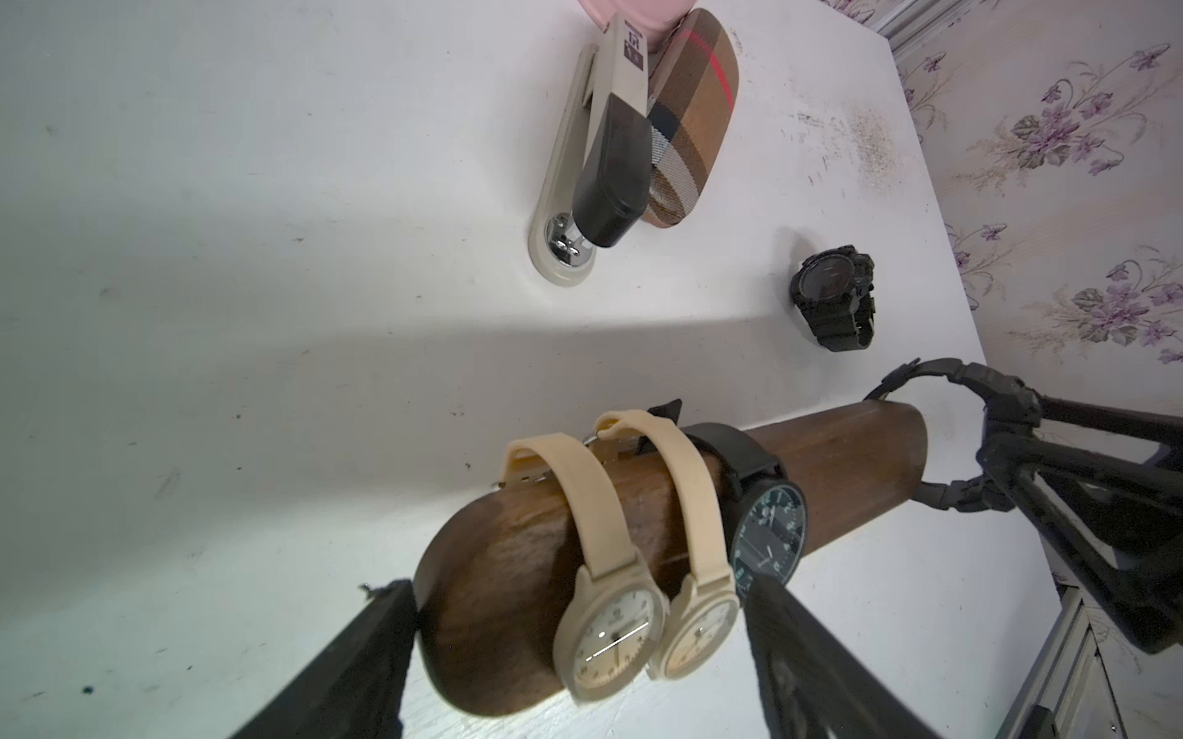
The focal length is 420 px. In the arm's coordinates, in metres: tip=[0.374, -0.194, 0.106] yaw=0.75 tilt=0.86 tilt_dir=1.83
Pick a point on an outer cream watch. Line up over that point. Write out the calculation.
Outer cream watch: pixel (608, 632)
Spot straight below the gripper: (582, 597)
Error right in the picture ≈ 0.008 m
Error up in the picture ≈ -0.009 m
Picture right, in the arm's axes = (cos(yaw), sin(yaw)) = (cos(0.75), sin(0.75)) = (0.732, 0.682)
Picture up, in the arm's axes = (-sin(yaw), cos(yaw)) = (-0.682, 0.732)
Move = error right × picture right + error up × picture up = 0.008 × (0.732, 0.682) + (-0.009) × (-0.682, 0.732) = (0.012, -0.001) m
Goal = tip + move = (0.374, -0.194) + (0.012, -0.001) = (0.386, -0.195) m
Length of the move = √(0.012² + (-0.001)²) = 0.012 m
Lined up before the move (within 0.02 m)? 0.012 < 0.02, so yes
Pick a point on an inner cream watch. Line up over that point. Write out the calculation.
Inner cream watch: pixel (694, 635)
Spot straight below the gripper: (582, 597)
Error right in the picture ≈ 0.040 m
Error up in the picture ≈ -0.016 m
Picture right, in the arm's axes = (cos(yaw), sin(yaw)) = (cos(0.75), sin(0.75)) = (0.732, 0.682)
Picture up, in the arm's axes = (-sin(yaw), cos(yaw)) = (-0.682, 0.732)
Move = error right × picture right + error up × picture up = 0.040 × (0.732, 0.682) + (-0.016) × (-0.682, 0.732) = (0.040, 0.016) m
Goal = tip + move = (0.374, -0.194) + (0.040, 0.016) = (0.414, -0.178) m
Length of the move = √(0.040² + 0.016²) = 0.043 m
Lined up before the move (within 0.02 m)? 0.043 ≥ 0.02, so no
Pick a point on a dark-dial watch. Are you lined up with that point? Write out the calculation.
Dark-dial watch: pixel (768, 531)
Spot straight below the gripper: (582, 597)
Error right in the picture ≈ 0.070 m
Error up in the picture ≈ 0.009 m
Picture right, in the arm's axes = (cos(yaw), sin(yaw)) = (cos(0.75), sin(0.75)) = (0.732, 0.682)
Picture up, in the arm's axes = (-sin(yaw), cos(yaw)) = (-0.682, 0.732)
Move = error right × picture right + error up × picture up = 0.070 × (0.732, 0.682) + 0.009 × (-0.682, 0.732) = (0.045, 0.054) m
Goal = tip + move = (0.374, -0.194) + (0.045, 0.054) = (0.419, -0.140) m
Length of the move = √(0.045² + 0.054²) = 0.070 m
Lined up (within 0.02 m)? 0.070 ≥ 0.02, so no
